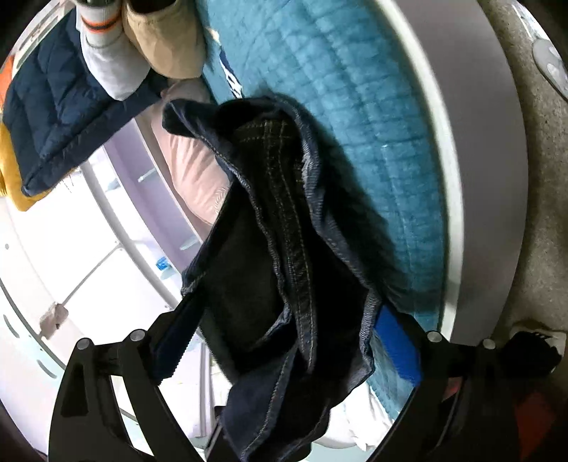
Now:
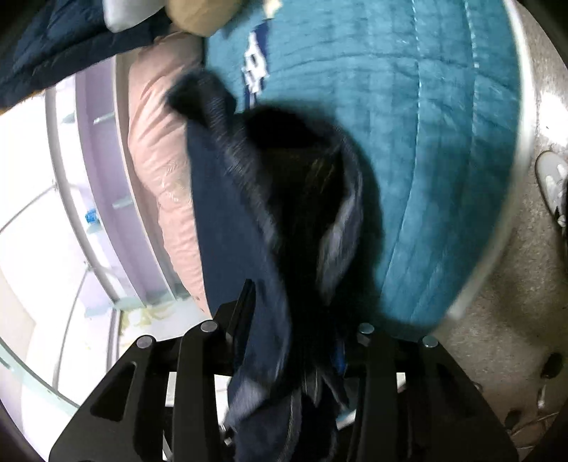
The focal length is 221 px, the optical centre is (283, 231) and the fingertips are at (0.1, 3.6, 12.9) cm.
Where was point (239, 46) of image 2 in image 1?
[221, 73]
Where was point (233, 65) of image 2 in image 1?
[226, 90]
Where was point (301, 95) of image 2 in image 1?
[254, 88]
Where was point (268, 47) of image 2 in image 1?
[230, 66]
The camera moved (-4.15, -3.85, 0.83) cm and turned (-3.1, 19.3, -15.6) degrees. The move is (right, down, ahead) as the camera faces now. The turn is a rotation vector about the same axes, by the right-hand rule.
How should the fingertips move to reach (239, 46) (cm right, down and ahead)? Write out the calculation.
In image 1: (221, 73)
Lens distortion: too large to triangulate
Depth by eye ~ 17.2 cm
Right of the camera ~ -4.9 cm
Down from the camera ~ -20.2 cm
Offset = (right, down, depth) - fingertips = (-4.9, -20.2, 17.2) - (0.1, 3.6, 12.9) = (-5.0, -23.8, 4.3) cm
Would the fingertips close on that exact spot? no
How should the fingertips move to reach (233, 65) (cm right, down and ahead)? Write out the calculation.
In image 1: (226, 90)
Lens distortion: too large to triangulate
Depth by eye ~ 21.0 cm
Right of the camera ~ -6.3 cm
Down from the camera ~ -20.5 cm
Offset = (right, down, depth) - fingertips = (-6.3, -20.5, 21.0) - (0.1, 3.6, 12.9) = (-6.4, -24.1, 8.1) cm
Would the fingertips close on that exact spot? no
